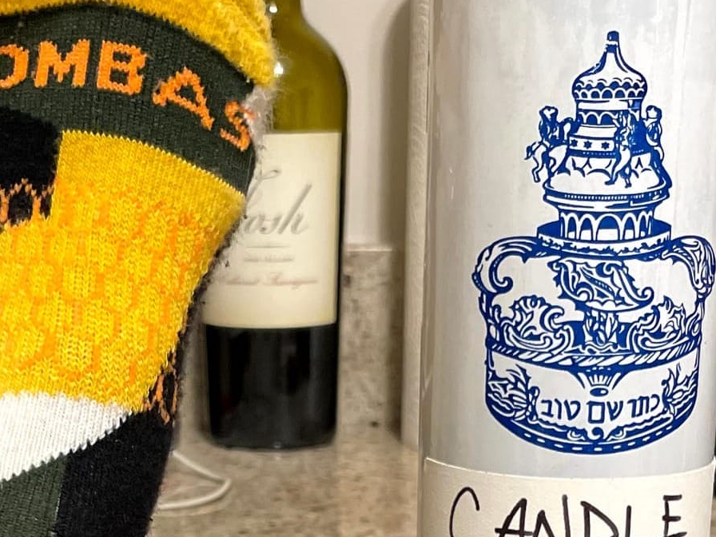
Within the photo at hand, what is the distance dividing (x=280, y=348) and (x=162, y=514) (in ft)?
0.47

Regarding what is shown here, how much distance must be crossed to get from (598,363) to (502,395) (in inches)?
1.1

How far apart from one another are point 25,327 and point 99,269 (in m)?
0.04

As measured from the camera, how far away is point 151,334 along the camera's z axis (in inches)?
14.7

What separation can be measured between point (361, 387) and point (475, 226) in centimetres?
43

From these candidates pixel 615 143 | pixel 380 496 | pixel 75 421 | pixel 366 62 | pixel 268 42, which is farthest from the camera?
pixel 366 62

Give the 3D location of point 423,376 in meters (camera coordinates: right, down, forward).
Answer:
(0.02, 0.03, 0.31)

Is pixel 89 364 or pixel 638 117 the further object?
pixel 89 364

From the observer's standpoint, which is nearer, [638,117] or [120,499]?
[638,117]

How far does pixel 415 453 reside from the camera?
0.65 m

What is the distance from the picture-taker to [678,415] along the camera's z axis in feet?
0.96

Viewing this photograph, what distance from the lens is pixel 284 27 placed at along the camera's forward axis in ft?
2.06

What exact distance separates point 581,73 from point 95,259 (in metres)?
0.20

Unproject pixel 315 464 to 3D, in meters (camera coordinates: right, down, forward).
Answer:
(-0.03, 0.12, 0.62)

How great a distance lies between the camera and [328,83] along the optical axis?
64cm

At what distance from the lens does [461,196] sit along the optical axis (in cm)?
29

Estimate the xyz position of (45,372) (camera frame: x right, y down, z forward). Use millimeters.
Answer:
(-114, 38, 349)

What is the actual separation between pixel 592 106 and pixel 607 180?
0.07ft

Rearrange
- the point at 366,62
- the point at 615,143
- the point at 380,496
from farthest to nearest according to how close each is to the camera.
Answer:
the point at 366,62, the point at 380,496, the point at 615,143

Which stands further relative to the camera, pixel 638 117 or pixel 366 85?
pixel 366 85

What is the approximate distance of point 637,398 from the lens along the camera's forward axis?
283mm

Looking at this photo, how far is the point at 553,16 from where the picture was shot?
268mm

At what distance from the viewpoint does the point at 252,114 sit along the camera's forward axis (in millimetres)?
439
